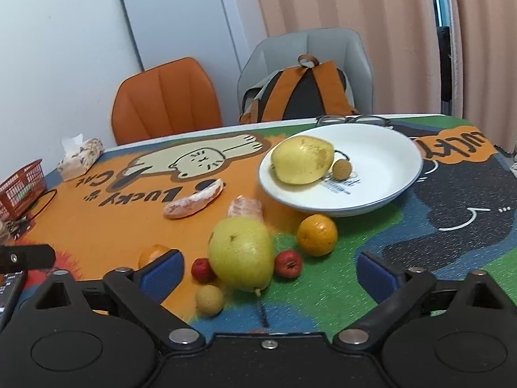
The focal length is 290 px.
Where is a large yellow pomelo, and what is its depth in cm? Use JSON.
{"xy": [242, 259], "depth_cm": 23.2}
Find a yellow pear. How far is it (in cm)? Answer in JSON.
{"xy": [301, 159], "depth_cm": 34.2}
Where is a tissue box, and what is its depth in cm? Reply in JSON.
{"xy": [79, 156], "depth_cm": 63.4}
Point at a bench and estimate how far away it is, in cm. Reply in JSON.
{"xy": [454, 245], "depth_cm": 24.0}
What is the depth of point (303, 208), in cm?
28.5
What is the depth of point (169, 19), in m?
1.076
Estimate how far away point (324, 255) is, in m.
0.268
